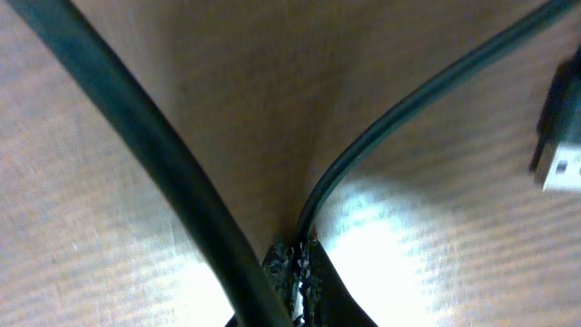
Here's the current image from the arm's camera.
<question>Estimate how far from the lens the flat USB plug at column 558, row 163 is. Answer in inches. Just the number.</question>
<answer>3.4</answer>
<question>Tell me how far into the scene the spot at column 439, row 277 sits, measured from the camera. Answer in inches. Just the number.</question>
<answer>3.9</answer>
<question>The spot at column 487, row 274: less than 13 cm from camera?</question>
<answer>Yes.</answer>
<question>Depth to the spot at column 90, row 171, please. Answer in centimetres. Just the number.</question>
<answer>9.0</answer>
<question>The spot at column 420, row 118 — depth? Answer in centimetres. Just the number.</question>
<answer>8.3</answer>
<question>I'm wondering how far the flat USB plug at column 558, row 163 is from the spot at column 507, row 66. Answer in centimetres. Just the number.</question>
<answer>3.4</answer>
